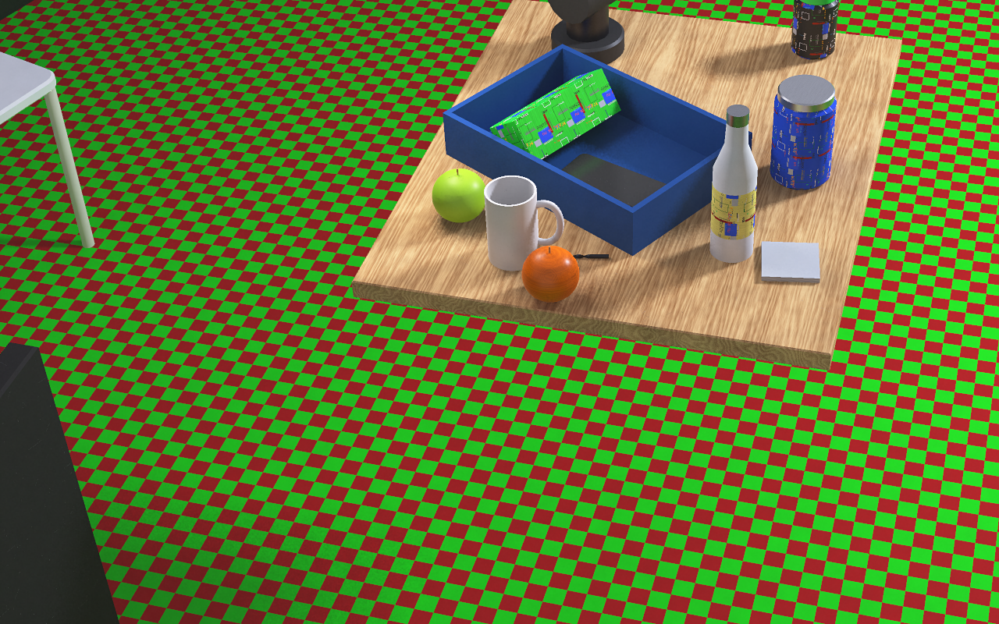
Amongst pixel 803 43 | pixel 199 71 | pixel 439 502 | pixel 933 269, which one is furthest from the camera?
pixel 199 71

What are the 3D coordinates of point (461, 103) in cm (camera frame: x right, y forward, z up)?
(-5.7, 257.8, 31.5)

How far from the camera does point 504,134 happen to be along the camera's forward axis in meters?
2.528

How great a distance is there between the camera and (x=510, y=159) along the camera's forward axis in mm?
2492

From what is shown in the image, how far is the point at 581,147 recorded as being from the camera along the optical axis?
2600 millimetres

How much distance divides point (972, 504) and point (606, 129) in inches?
45.12

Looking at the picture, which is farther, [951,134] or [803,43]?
[951,134]

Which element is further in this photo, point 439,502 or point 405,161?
point 405,161

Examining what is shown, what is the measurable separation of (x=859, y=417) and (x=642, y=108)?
1092 mm

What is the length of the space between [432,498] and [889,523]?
34.17 inches

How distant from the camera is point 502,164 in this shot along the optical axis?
2514mm

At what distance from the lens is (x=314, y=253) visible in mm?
3935

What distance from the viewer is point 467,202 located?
2426mm

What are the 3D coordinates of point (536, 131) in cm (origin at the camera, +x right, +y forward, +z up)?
(5.4, 251.5, 26.6)

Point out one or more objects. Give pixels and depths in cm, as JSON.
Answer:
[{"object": "phone", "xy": [613, 179], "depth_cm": 251.8}, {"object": "jar", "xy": [803, 132], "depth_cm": 242.2}]

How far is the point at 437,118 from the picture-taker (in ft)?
14.244

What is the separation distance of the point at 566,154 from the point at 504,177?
251 mm

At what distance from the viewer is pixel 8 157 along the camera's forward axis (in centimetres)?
430.1
